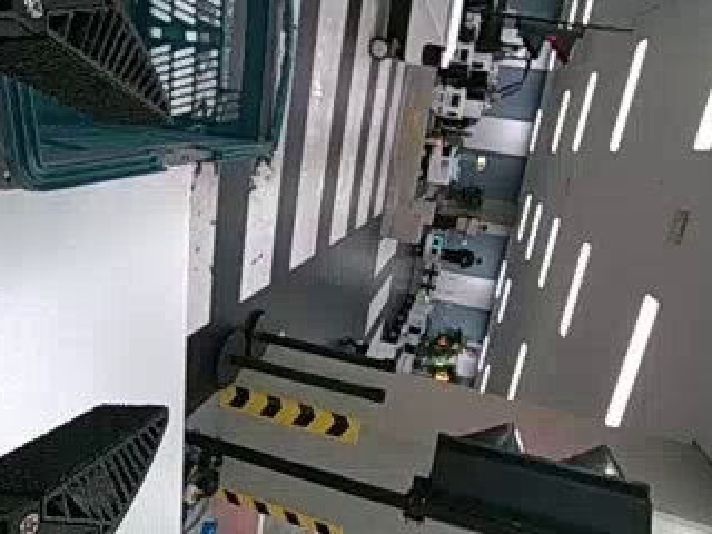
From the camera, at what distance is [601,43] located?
7.724 m

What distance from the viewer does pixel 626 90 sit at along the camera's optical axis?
570.2cm

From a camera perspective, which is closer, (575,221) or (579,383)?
(579,383)

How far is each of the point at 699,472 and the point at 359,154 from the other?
11.428 feet

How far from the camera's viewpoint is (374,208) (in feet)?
19.569

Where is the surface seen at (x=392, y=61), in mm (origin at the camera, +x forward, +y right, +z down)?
(5250, 400, -2252)

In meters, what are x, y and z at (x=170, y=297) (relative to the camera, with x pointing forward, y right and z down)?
(0.628, -0.243, 0.039)

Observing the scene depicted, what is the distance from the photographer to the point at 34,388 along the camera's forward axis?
0.446 meters

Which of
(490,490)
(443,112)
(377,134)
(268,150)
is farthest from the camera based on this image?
(443,112)

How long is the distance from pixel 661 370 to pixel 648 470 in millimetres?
1179

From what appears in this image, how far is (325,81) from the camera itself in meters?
3.246

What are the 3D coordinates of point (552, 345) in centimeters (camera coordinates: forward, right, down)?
(669.4, 272.5, 109.5)

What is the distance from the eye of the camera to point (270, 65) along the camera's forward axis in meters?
0.450

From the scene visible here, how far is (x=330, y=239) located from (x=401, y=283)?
7.075m

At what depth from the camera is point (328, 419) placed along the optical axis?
2534 mm

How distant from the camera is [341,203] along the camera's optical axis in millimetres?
4370

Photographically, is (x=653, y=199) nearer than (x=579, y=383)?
Yes

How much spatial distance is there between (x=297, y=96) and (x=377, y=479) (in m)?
2.203

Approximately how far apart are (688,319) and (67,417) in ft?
12.279

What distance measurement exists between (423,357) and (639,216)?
7075 millimetres

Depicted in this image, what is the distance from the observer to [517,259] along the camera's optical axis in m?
12.007

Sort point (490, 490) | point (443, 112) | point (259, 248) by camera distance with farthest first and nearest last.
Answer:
point (443, 112) > point (259, 248) > point (490, 490)

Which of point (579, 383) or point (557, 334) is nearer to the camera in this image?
point (579, 383)
